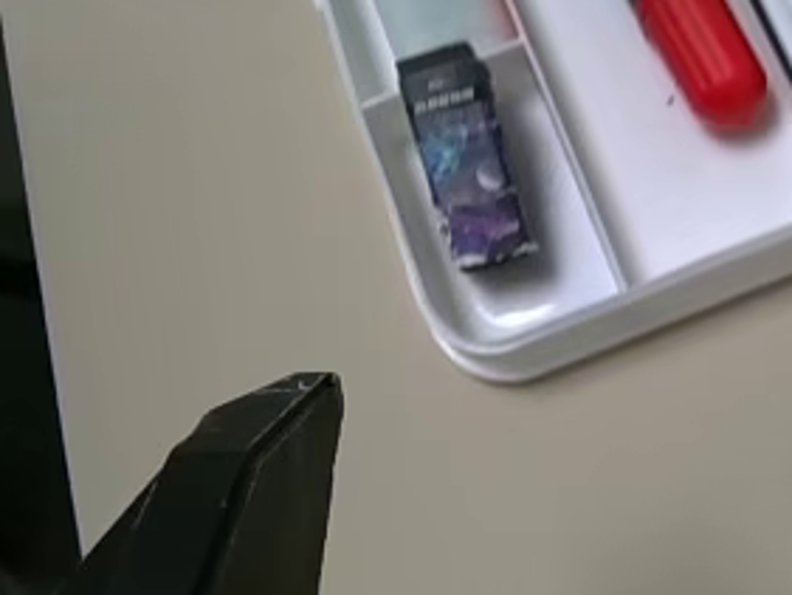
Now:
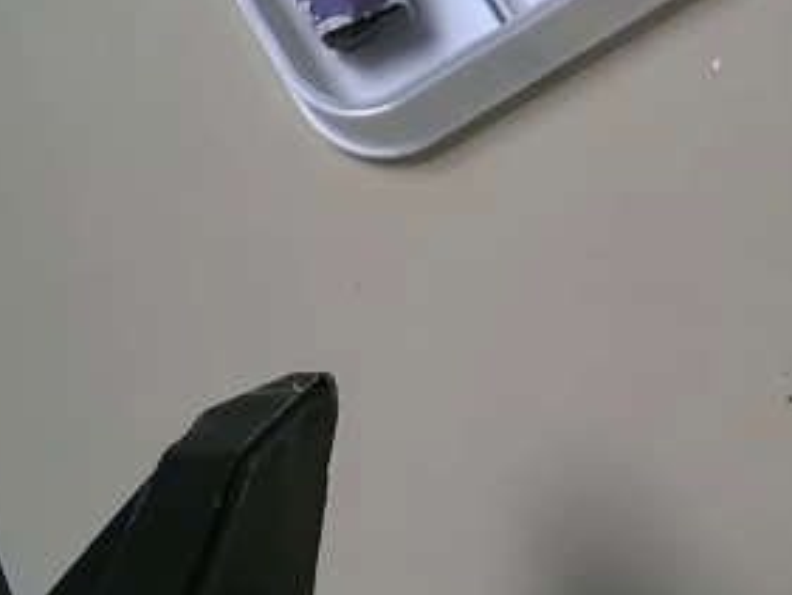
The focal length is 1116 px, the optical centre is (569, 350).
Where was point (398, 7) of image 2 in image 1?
[528, 253]
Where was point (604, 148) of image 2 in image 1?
[691, 410]
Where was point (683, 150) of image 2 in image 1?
[761, 427]
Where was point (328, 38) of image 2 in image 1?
[462, 268]
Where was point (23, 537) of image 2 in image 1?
out of view
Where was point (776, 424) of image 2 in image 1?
out of view
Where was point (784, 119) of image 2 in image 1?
out of view
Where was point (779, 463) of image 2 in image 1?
out of view
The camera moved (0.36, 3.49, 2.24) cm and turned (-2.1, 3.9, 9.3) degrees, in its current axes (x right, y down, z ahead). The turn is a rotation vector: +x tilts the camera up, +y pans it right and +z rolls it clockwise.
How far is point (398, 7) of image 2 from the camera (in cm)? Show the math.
In image 1: (528, 253)
Lens distortion: small
Corrected for the turn = (528, 253) rotated by (2.1, -3.9, -9.3) degrees = (433, 225)
Disparity in y = 225 - 7 = 218 px
Pixels from centre = 225 - 350 = -125 px
Depth = (focal length * move down - pixels from centre * move ahead) / disparity = (1116 * 3.49 - (-125) * 2.24) / 218 = (3894.84 - (-280)) / 218 = 4174.84 / 218 = 19.2 cm
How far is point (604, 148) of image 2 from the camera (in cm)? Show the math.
In image 1: (691, 410)
Lens distortion: small
Corrected for the turn = (691, 410) rotated by (2.1, -3.9, -9.3) degrees = (620, 355)
Disparity in y = 355 - 148 = 207 px
Pixels from centre = 355 - 350 = 5 px
Depth = (focal length * move down - pixels from centre * move ahead) / disparity = (1116 * 3.49 - 5 * 2.24) / 207 = (3894.84 - 11.2) / 207 = 3883.64 / 207 = 18.8 cm
